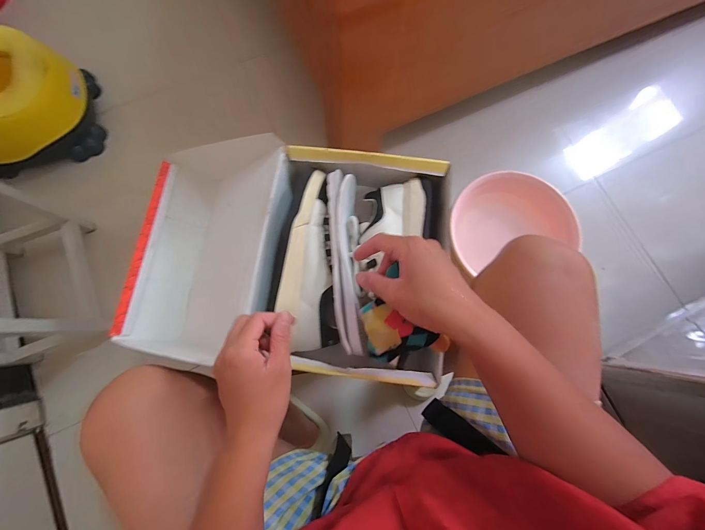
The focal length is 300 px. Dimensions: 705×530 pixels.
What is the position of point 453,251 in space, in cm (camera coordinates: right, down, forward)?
(24.5, -3.3, 72.7)

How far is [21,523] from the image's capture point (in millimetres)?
617

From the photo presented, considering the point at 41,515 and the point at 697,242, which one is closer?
the point at 41,515

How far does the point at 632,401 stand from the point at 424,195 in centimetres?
60.0

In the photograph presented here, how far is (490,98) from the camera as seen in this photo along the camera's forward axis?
1.34 metres

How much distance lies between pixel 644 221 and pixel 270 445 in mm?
1562

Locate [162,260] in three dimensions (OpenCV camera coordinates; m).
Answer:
(-0.306, -0.007, 0.483)

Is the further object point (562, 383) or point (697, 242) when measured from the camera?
point (697, 242)

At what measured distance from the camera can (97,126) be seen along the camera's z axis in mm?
870

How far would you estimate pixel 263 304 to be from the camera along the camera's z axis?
394 mm

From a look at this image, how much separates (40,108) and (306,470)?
104.1cm

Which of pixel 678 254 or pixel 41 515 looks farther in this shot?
pixel 678 254

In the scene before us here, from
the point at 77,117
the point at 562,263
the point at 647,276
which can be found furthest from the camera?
the point at 647,276

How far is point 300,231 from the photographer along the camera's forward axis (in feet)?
1.24

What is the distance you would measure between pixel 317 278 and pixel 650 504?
1.103 ft

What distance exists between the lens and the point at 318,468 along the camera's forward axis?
1.280 feet

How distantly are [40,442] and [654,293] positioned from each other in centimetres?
169.8

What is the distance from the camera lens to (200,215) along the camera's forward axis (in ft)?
1.73

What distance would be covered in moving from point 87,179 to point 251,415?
96.6 cm

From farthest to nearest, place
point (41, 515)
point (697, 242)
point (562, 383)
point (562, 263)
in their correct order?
point (697, 242), point (41, 515), point (562, 263), point (562, 383)

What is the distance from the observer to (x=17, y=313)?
2.400 feet

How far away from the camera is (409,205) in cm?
40.2

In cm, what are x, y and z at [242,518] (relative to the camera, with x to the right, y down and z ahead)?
(-9.0, 20.7, 24.5)
